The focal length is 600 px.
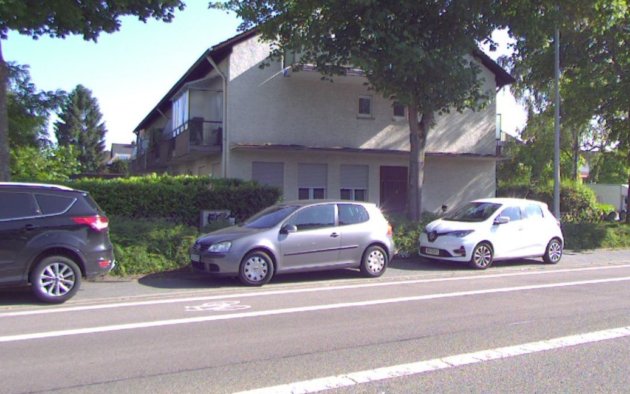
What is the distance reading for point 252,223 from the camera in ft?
36.4

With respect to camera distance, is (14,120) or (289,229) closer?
(289,229)

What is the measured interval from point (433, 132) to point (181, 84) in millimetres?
10582

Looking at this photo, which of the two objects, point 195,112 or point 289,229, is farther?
point 195,112

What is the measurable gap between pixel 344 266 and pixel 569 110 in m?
15.6

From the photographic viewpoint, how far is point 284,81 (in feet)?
75.0

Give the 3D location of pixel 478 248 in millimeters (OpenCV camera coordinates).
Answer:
(3717, 1117, 13538)

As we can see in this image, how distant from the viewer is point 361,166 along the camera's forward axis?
24.2 meters

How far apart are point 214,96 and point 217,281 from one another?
50.7ft

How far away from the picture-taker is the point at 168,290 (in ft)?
31.7

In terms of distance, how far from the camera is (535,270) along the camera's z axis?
12281mm

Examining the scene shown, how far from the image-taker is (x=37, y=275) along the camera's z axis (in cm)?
894

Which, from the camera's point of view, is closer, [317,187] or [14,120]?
[14,120]

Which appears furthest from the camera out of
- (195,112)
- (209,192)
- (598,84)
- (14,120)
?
(195,112)

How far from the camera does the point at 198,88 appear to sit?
2650cm

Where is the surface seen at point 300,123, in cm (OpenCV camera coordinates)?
(-55, -273, 2316)

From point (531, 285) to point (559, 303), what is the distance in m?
1.97

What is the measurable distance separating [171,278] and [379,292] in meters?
3.86

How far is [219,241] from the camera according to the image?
1055cm

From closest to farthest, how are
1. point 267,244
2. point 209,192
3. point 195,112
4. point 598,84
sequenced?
point 267,244
point 209,192
point 598,84
point 195,112

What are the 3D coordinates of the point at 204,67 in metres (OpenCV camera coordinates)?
(-4.84, -5.45, 26.19)

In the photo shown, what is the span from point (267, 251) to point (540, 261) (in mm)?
7273

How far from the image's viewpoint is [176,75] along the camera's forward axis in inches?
1079
